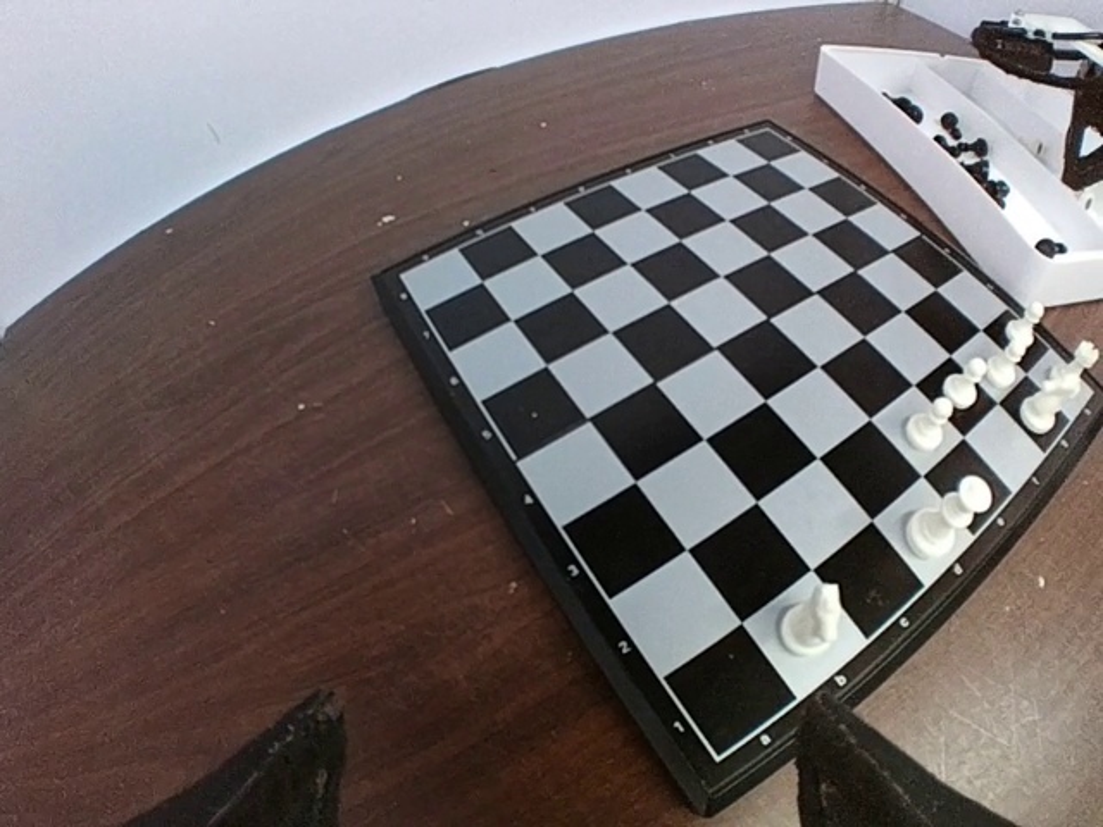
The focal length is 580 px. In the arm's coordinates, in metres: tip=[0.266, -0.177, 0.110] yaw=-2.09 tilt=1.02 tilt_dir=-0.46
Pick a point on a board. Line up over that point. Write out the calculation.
Board: at (679, 357)
Where the gripper would land: (599, 753)
Gap right in the image ≈ 0.037 m
Gap up in the image ≈ 0.150 m
Image right, in the arm's axes = (cos(yaw), sin(yaw)) = (cos(-2.09), sin(-2.09)) = (-0.496, -0.868)
Image up, in the arm's axes = (-sin(yaw), cos(yaw)) = (0.868, -0.496)
Move = gap right * image right + gap up * image up = 0.037 * (-0.496, -0.868) + 0.150 * (0.868, -0.496) = (0.112, -0.107) m
Goal = tip + move = (0.266, -0.177) + (0.112, -0.107) = (0.378, -0.284) m
Distance to move = sqrt(0.112^2 + (-0.107)^2) = 0.155 m
Lined up before moving (within 0.02 m)? 0.155 >= 0.02, so no
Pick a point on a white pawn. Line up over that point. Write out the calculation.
White pawn: at (933, 526)
Where the gripper would land: (599, 753)
Gap right in the image ≈ 0.123 m
Gap up in the image ≈ 0.065 m
Image right, in the arm's axes = (cos(yaw), sin(yaw)) = (cos(-2.09), sin(-2.09)) = (-0.496, -0.868)
Image up, in the arm's axes = (-sin(yaw), cos(yaw)) = (0.868, -0.496)
Move = gap right * image right + gap up * image up = 0.123 * (-0.496, -0.868) + 0.065 * (0.868, -0.496) = (-0.005, -0.139) m
Goal = tip + move = (0.266, -0.177) + (-0.005, -0.139) = (0.261, -0.316) m
Distance to move = sqrt((-0.005)^2 + (-0.139)^2) = 0.139 m
Lined up before moving (within 0.02 m)? 0.139 >= 0.02, so no
